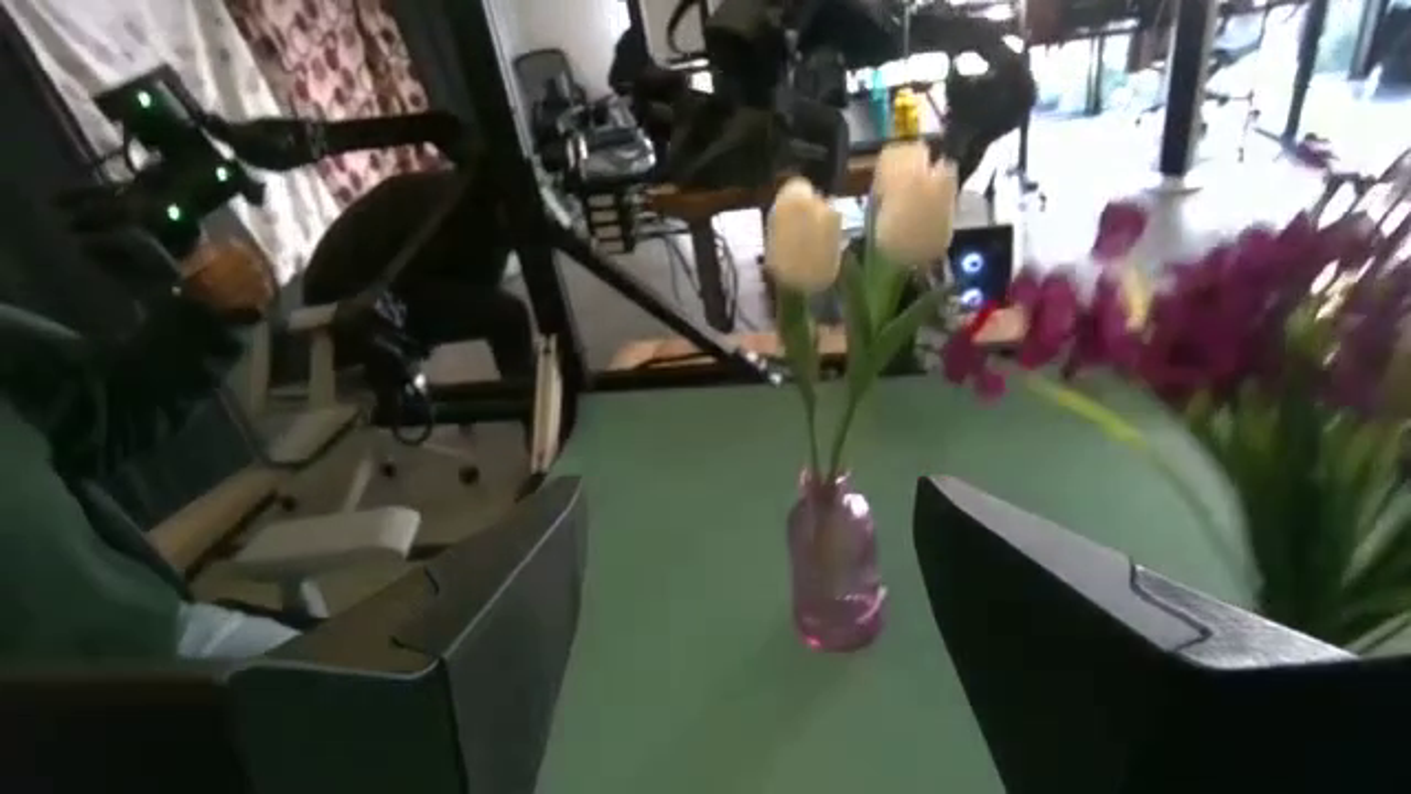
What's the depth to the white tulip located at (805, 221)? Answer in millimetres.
~324 millimetres.
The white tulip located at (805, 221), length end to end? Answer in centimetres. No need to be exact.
~5 centimetres.
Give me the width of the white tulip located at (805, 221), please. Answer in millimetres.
~33 millimetres.
